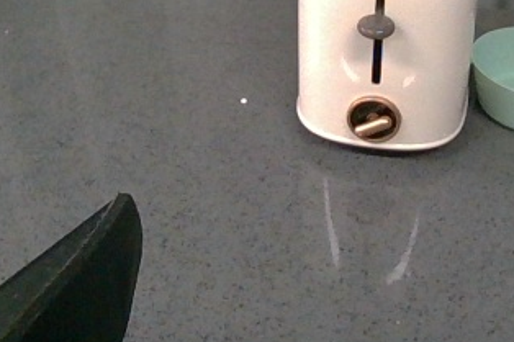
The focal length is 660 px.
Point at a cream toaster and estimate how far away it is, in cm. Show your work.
Position in the image: (387, 2)
Edge pixels: (298, 6), (473, 18)
Size in the image = sqrt((473 - 298)**2 + (18 - 6)**2) = 175 px
Actual size ~ 12.2 cm
Depth = focal length * actual size / size in the image = 660 * 12.2 / 175 = 46.0 cm
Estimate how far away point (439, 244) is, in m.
0.43
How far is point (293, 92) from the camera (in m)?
0.58
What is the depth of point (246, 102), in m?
0.57
